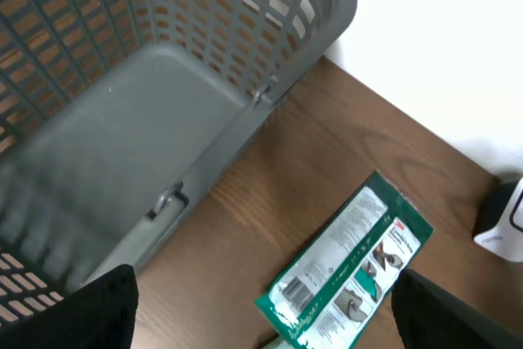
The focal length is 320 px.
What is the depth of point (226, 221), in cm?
46.8
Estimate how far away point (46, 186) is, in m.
0.43
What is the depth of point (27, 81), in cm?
38.6
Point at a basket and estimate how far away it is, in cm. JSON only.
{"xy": [121, 91], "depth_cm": 48.9}
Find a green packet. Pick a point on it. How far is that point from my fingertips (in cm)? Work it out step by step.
Where the fingertips would meet: pixel (265, 286), depth ≈ 9.5 cm
Green packet: pixel (319, 304), depth ≈ 42.2 cm
Forward = object depth - fingertip depth = 42.2 - 9.5 = 32.7 cm
Right of the fingertips ≈ 6.9 cm
Down from the fingertips ≈ 14.1 cm
Distance = √(forward² + right² + down²) = √(32.7² + 6.9² + 14.1²) = 36.3 cm
